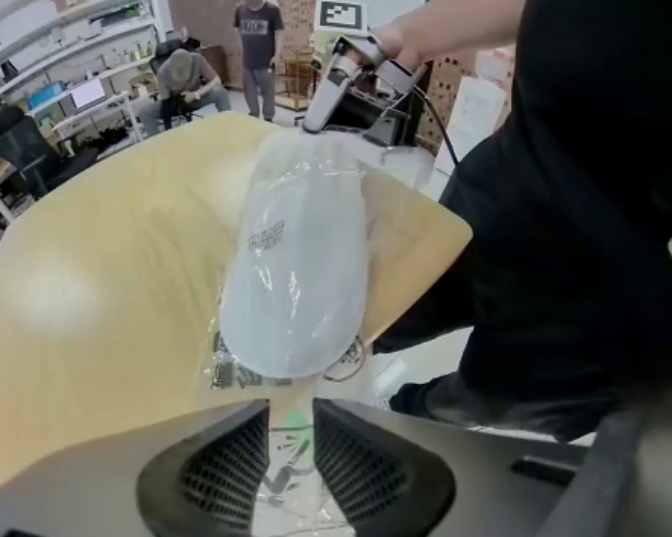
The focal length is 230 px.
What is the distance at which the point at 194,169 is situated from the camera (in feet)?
0.93

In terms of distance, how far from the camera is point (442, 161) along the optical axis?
1990mm

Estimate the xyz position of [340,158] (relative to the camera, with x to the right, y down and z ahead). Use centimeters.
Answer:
(0.7, -11.6, 23.6)

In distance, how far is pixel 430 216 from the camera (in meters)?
0.25

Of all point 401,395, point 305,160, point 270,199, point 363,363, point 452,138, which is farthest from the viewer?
point 452,138

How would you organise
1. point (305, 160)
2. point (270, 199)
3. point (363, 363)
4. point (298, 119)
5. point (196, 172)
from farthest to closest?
1. point (298, 119)
2. point (196, 172)
3. point (305, 160)
4. point (270, 199)
5. point (363, 363)

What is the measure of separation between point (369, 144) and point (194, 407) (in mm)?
2573

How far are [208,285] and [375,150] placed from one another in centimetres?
237.0

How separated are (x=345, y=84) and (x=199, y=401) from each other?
340 mm

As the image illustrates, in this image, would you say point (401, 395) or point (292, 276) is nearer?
point (292, 276)

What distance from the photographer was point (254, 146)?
0.34 metres

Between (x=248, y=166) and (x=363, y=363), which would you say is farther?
(x=248, y=166)

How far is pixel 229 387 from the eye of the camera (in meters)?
0.12

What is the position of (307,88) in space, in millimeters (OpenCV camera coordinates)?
(-290, -2467, 2734)

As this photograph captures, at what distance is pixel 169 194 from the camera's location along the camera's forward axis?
0.794ft

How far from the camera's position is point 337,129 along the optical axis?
0.29 m

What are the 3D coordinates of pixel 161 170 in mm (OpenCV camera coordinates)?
(-264, -163, 283)

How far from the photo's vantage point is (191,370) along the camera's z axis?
122 millimetres

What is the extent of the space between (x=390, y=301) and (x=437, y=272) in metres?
0.06

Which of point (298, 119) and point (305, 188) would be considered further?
point (298, 119)

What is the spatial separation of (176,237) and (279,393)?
18.2 cm

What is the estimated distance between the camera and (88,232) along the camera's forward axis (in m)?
0.19

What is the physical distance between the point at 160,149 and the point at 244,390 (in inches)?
18.49
